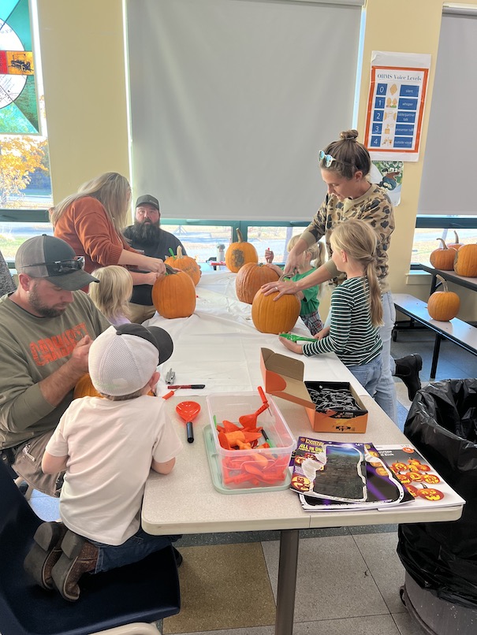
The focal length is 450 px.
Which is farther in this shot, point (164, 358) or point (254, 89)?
point (254, 89)

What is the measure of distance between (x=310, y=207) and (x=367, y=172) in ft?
6.28

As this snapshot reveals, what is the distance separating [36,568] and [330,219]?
1956mm

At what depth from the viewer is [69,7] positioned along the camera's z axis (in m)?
3.16

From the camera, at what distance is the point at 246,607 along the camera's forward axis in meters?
1.52

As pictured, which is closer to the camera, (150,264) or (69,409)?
(69,409)

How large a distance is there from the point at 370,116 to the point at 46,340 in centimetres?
336

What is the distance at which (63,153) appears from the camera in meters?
3.43

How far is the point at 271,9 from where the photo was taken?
11.3 feet

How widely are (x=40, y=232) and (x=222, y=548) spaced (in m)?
3.18

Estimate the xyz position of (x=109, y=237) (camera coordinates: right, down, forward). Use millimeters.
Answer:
(-609, -379, 2123)

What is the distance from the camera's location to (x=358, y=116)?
3.73m

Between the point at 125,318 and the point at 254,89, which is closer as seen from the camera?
the point at 125,318

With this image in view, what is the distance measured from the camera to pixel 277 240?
13.9ft

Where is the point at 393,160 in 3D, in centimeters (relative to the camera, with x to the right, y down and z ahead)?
(133, -135, 384)

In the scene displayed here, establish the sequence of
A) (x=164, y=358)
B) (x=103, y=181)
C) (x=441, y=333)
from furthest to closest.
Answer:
(x=441, y=333) → (x=103, y=181) → (x=164, y=358)

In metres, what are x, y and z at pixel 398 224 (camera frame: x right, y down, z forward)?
(1.44, -0.84, 4.02)

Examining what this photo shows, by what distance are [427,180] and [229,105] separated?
1873mm

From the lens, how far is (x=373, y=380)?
1.92 meters

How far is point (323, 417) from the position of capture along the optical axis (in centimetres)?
124

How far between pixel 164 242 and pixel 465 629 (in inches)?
97.3

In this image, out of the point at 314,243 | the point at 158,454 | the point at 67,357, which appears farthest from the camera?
the point at 314,243

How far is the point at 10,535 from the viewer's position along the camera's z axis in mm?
1110
